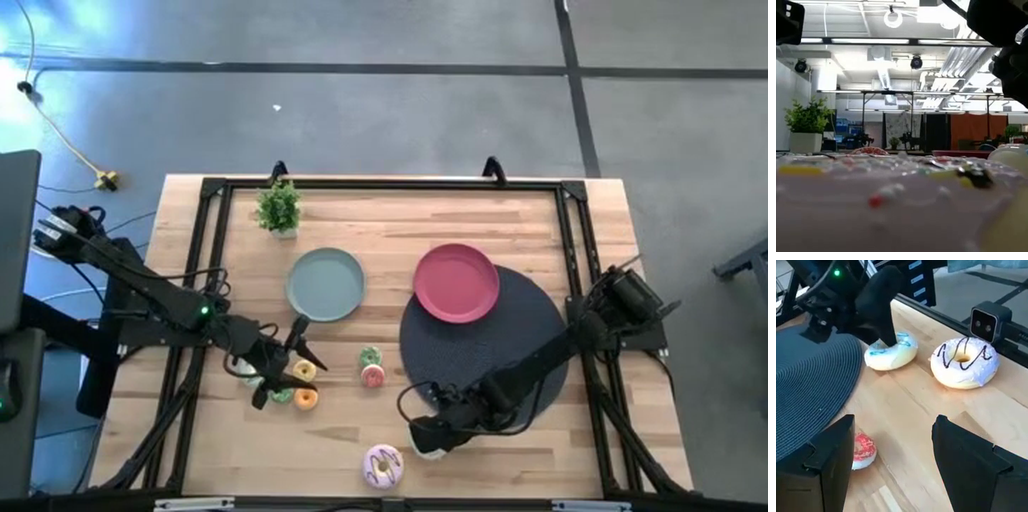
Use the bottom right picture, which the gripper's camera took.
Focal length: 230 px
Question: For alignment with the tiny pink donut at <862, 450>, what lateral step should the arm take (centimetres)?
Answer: left: 2.6 centimetres

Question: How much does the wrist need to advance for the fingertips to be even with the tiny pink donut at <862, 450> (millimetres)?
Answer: 116 millimetres

